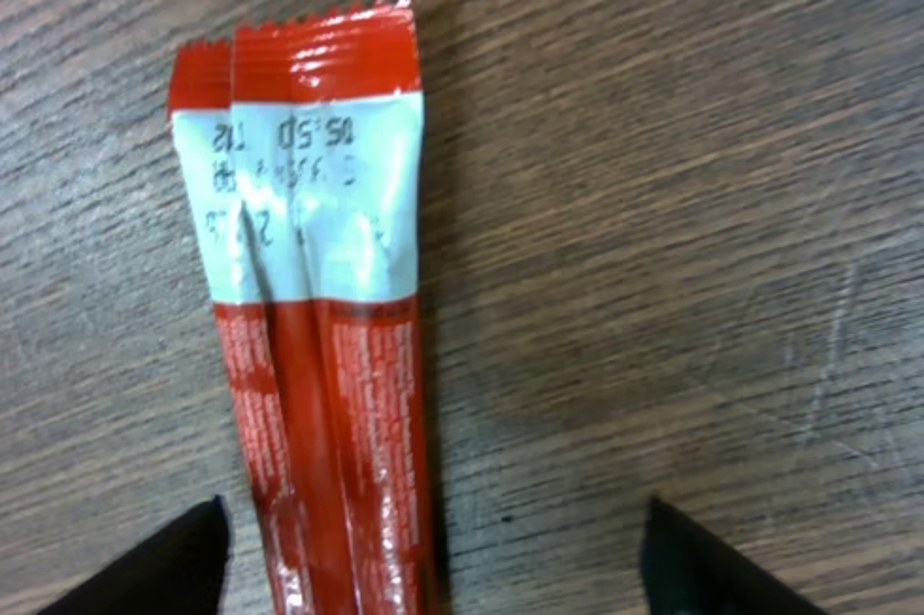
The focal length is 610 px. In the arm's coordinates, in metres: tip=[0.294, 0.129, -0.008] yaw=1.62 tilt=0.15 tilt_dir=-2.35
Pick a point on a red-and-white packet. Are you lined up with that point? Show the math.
Red-and-white packet: at (300, 155)
Spot straight below the gripper: (434, 532)
Offset right in the picture: about -0.017 m
Offset up in the picture: about 0.057 m
Picture right, in the arm's axes = (cos(yaw), sin(yaw)) = (cos(1.62), sin(1.62)) = (-0.049, 0.999)
Picture up, in the arm's axes = (-sin(yaw), cos(yaw)) = (-0.999, -0.049)
Move = offset right * picture right + offset up * picture up = -0.017 * (-0.049, 0.999) + 0.057 * (-0.999, -0.049) = (-0.056, -0.020) m
Target = tip + move = (0.294, 0.129) + (-0.056, -0.020) = (0.238, 0.109) m
Distance to move = sqrt((-0.056)^2 + (-0.020)^2) = 0.059 m
Lined up (within 0.02 m)? 0.059 >= 0.02, so no
